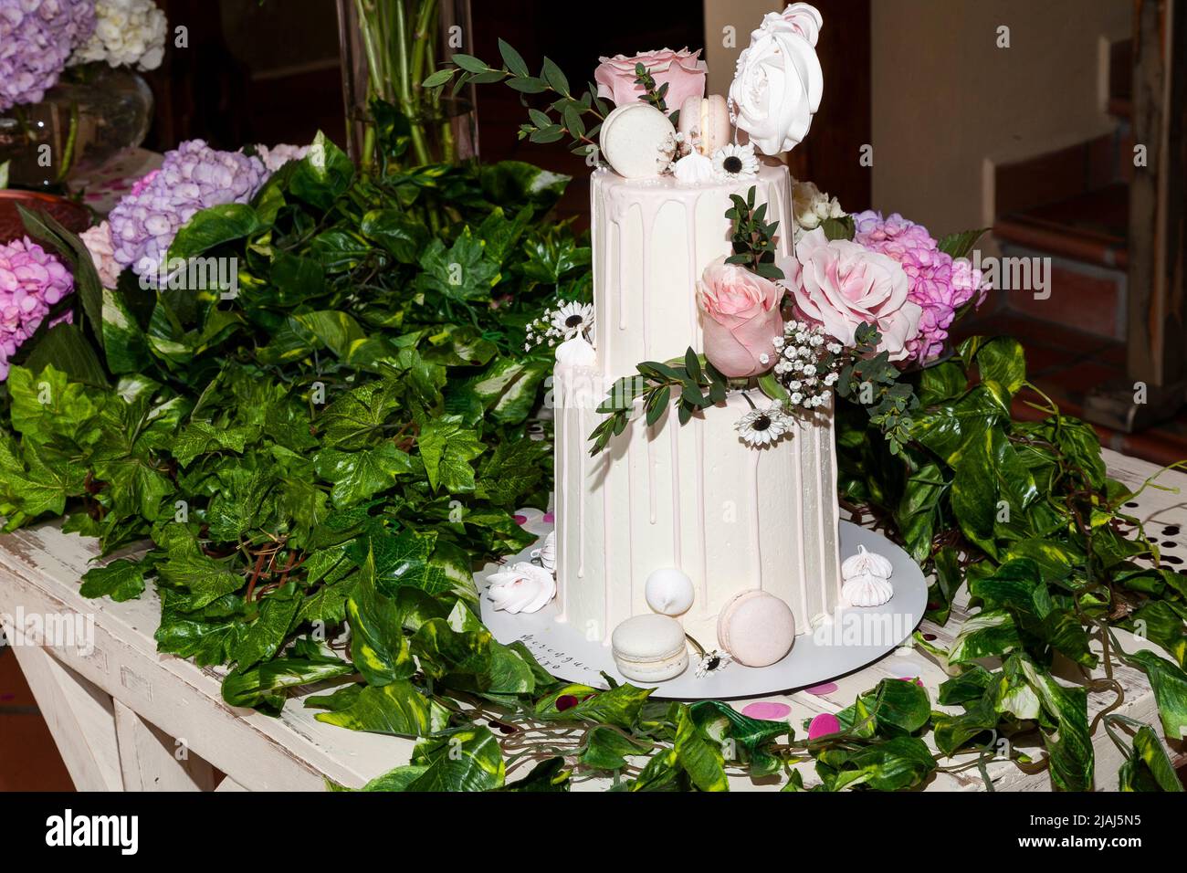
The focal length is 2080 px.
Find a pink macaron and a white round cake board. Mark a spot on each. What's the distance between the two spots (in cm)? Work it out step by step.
Pink macaron: at (756, 628), depth ≈ 114.8 cm
White round cake board: at (734, 680), depth ≈ 114.7 cm
Offset across the image ≈ 3.1 cm
Depth offset = 114.8 - 114.7 = 0.1 cm
Distance = √(offset across the image² + depth offset²) = √(3.1² + 0.1²) = 3.1 cm
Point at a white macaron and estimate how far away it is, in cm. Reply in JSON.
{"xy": [637, 141], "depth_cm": 113.9}
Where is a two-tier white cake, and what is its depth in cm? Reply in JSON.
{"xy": [668, 458], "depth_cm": 115.5}
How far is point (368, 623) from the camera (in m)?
1.137
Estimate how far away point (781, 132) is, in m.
1.133
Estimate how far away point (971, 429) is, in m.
1.251
